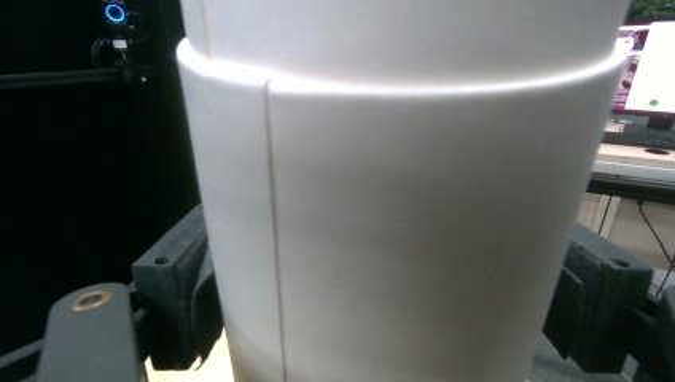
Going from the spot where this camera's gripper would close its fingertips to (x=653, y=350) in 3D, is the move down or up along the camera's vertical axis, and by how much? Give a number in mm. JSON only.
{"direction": "down", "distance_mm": 22}

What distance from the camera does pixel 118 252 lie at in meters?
1.137

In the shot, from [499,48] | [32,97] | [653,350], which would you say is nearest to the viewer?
[499,48]

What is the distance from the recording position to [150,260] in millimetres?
67

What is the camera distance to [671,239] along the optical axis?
1235 mm

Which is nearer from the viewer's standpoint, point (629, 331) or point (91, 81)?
point (629, 331)

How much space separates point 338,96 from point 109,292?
5.8cm

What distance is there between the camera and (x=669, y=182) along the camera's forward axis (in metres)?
0.885

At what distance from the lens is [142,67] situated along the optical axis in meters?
1.132

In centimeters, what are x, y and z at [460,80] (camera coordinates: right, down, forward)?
(1.4, -1.2, 3.8)

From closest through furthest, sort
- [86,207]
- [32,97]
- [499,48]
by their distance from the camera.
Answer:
[499,48], [32,97], [86,207]

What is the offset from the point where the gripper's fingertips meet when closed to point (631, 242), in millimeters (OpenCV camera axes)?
(1107, 191, 1188)

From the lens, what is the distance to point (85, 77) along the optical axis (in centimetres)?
99.7

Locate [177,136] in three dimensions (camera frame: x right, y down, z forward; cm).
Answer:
(-58.3, -20.0, 126.4)

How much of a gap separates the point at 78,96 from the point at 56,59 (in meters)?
0.105

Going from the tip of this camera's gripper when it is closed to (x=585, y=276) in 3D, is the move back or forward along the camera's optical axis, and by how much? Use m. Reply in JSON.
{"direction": "back", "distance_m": 0.042}

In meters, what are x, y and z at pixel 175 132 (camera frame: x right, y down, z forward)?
(-0.585, -0.211, 1.255)

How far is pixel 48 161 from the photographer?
3.119 feet

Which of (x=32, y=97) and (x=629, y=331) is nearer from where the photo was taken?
(x=629, y=331)

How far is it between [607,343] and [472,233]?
5.1cm

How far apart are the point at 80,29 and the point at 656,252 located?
2.072 metres

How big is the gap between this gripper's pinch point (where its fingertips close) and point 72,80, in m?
1.182

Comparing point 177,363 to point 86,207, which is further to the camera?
point 86,207

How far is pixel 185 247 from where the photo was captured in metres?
0.071

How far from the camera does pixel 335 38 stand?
0.038m
